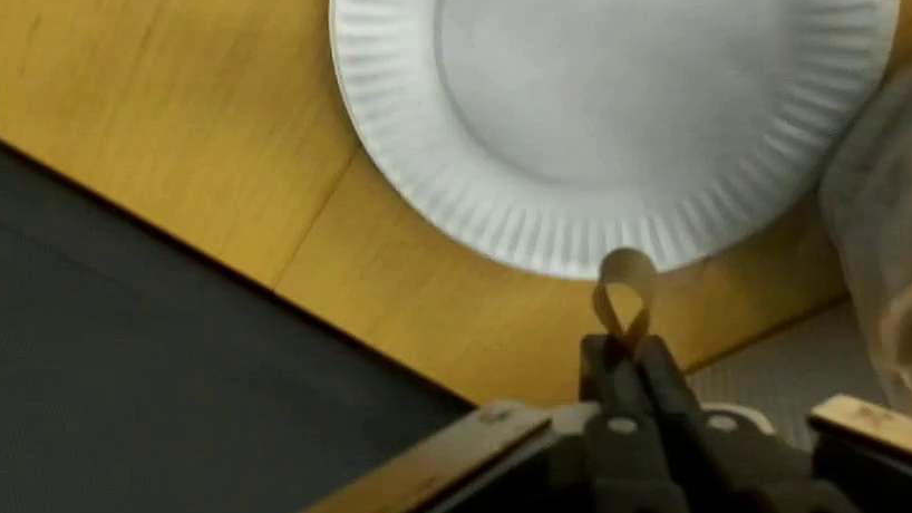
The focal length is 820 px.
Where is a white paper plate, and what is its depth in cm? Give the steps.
Position in the image: (610, 59)
Endpoints: (341, 91), (870, 91)
Apparent span = 870 - 341 = 529 px
Actual span ≈ 22.3 cm
Distance from the camera = focal length * actual span / apparent span = 820 * 22.3 / 529 = 34.6 cm
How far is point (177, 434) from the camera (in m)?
0.43
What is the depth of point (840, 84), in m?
0.33
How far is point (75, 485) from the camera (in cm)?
39.9
